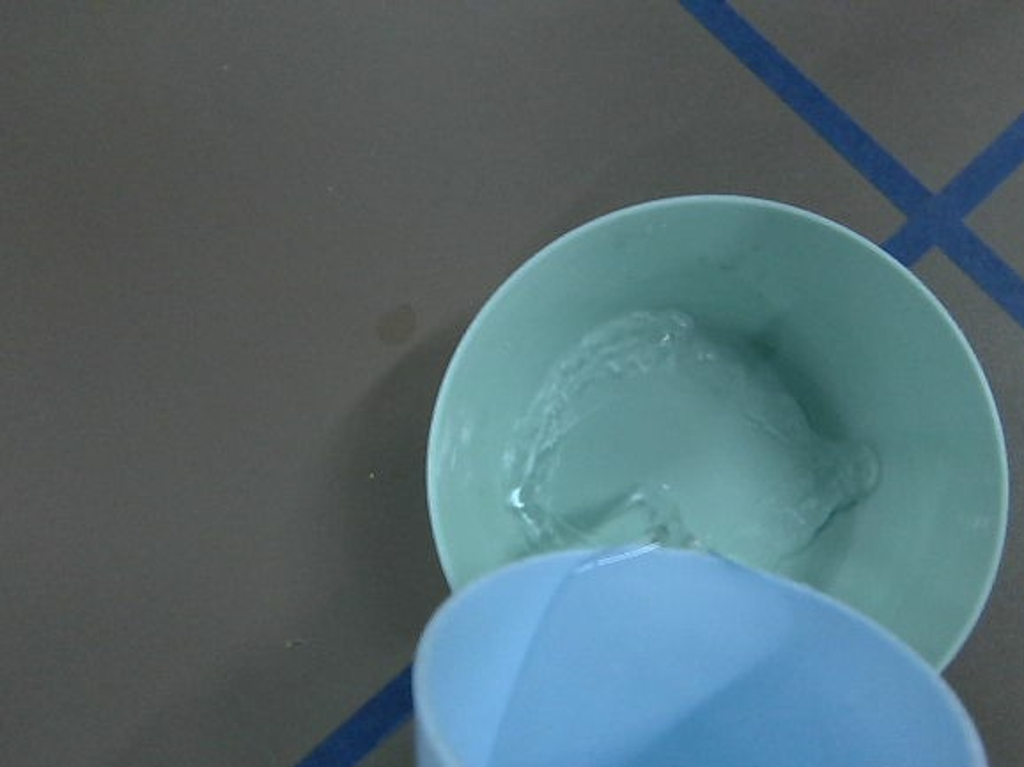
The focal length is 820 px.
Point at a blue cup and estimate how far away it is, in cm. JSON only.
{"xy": [651, 698], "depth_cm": 15.3}
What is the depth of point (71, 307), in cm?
23.1
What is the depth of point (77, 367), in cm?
22.8
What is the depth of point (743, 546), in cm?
20.7
